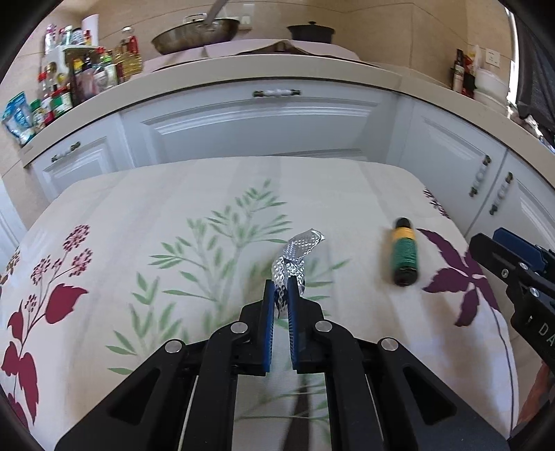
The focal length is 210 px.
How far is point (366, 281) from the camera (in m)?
0.16
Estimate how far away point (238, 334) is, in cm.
7.5
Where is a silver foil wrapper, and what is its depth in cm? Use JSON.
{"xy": [288, 265], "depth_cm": 14.4}
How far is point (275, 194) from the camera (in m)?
0.24
